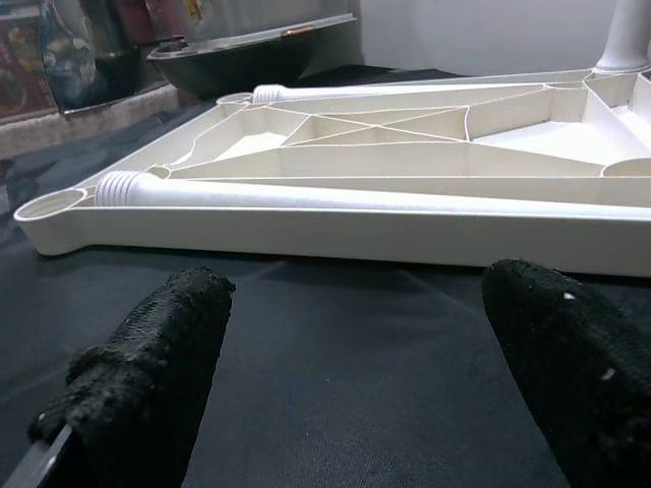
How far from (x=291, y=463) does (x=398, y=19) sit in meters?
0.75

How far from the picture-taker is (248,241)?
24.4 cm

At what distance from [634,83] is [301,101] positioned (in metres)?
0.32

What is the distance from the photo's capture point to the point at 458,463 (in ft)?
0.41

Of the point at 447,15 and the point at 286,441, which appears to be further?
the point at 447,15

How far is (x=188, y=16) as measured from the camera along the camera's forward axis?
77.5 cm

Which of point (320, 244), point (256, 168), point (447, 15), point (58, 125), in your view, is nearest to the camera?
point (320, 244)

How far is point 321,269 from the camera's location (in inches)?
8.77

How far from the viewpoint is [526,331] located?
8.0 centimetres

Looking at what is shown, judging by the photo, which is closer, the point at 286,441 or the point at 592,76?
the point at 286,441

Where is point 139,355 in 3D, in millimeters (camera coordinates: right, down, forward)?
(-29, 17, 61)

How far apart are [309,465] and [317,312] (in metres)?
0.07

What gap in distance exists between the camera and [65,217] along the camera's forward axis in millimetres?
282

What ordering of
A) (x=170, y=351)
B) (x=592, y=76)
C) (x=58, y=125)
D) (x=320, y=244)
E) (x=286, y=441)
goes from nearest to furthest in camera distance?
(x=170, y=351) → (x=286, y=441) → (x=320, y=244) → (x=592, y=76) → (x=58, y=125)

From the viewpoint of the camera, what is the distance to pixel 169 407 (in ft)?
0.21

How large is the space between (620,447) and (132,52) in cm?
112.9

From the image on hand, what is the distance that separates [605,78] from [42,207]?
478mm

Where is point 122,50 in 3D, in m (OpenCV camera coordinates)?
(-0.480, -0.443, 0.931)

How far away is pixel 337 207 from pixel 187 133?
0.26 metres

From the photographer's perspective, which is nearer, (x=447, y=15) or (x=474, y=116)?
(x=474, y=116)

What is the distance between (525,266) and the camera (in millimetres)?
86

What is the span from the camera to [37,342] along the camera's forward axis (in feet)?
0.68

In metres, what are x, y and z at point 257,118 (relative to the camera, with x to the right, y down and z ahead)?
(-0.084, -0.142, 0.467)
